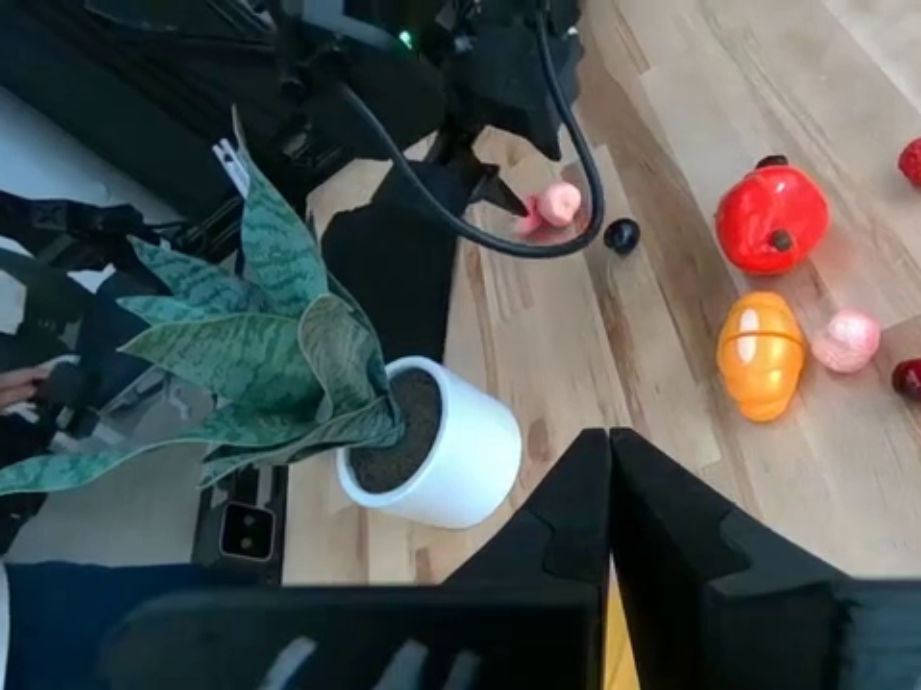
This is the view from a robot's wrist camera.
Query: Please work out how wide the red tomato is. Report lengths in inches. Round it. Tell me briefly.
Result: Best guess: 2 in.
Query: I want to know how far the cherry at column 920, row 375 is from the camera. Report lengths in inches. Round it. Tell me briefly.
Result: 11 in or so.
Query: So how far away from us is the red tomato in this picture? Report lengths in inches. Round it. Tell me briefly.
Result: Around 13 in.
